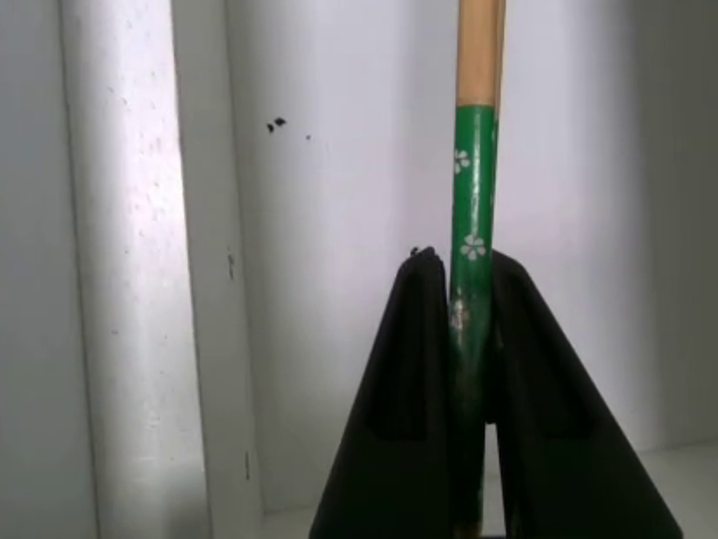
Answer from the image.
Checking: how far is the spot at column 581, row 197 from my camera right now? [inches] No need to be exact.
About 10 inches
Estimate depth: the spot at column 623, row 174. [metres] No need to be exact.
About 0.27 metres
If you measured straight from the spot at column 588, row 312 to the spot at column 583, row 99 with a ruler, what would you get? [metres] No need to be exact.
About 0.10 metres
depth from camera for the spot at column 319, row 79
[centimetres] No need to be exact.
About 26 centimetres
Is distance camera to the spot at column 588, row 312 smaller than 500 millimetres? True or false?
True
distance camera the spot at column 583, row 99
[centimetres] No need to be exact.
About 27 centimetres
